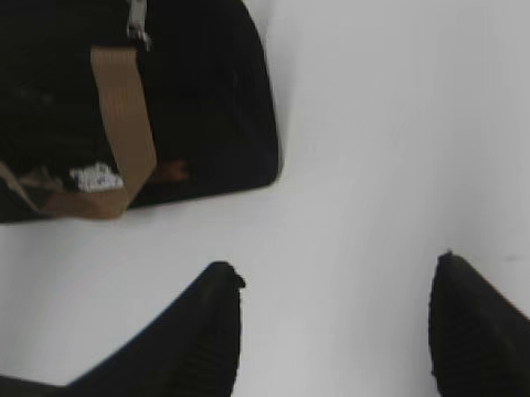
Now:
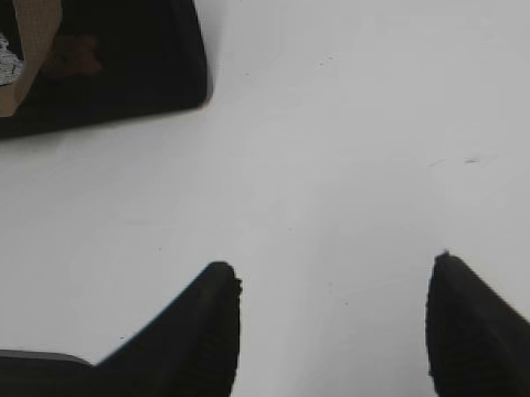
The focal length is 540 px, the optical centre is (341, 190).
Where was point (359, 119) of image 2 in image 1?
[412, 204]
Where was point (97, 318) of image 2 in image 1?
hidden
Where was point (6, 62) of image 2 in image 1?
[109, 178]
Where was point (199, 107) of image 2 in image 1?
[271, 183]
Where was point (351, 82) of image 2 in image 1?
[408, 160]
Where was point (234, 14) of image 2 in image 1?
[300, 74]
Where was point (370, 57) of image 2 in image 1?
[427, 132]
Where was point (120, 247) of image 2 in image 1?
hidden
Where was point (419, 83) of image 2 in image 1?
[471, 165]
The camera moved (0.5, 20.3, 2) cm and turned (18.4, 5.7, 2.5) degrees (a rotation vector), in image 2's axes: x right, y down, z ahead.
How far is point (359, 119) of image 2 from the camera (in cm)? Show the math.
Same point in image 1: (412, 204)
Lens distortion: small
With the camera's turn undone = (412, 204) rotated by (-18.4, -5.7, -2.5) degrees = (365, 382)
Disparity in y = 382 − 119 = 263 px
Pixels from centre = 382 − 190 = 192 px
Depth = (focal length × move down − pixels from centre × move ahead) ÷ disparity = (540 × 20.3 − 192 × 2) ÷ 263 = (10962 − 384) ÷ 263 = 10578 ÷ 263 = 40.2 cm
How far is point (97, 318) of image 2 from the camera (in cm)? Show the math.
Same point in image 1: hidden, so can't triangulate
Depth by eye ≈ 32.5 cm
